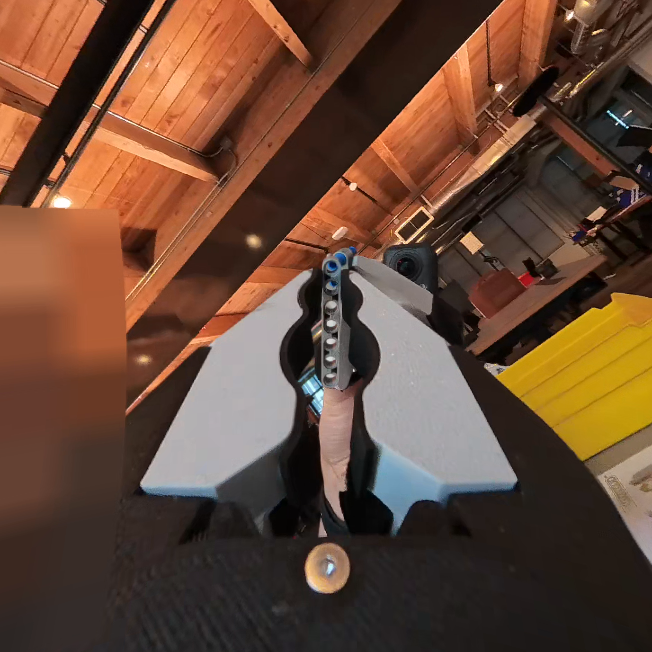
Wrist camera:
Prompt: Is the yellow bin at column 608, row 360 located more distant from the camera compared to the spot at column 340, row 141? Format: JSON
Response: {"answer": false}

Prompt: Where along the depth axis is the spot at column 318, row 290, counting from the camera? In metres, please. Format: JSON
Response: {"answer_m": 0.129}

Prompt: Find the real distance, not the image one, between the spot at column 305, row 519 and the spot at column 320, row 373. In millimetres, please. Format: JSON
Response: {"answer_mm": 154}

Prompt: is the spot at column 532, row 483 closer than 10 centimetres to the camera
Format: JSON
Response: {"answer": true}

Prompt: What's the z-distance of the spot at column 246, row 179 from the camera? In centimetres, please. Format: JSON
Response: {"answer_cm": 333.6}

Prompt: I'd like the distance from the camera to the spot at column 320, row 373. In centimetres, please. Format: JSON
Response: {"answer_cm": 16.3}

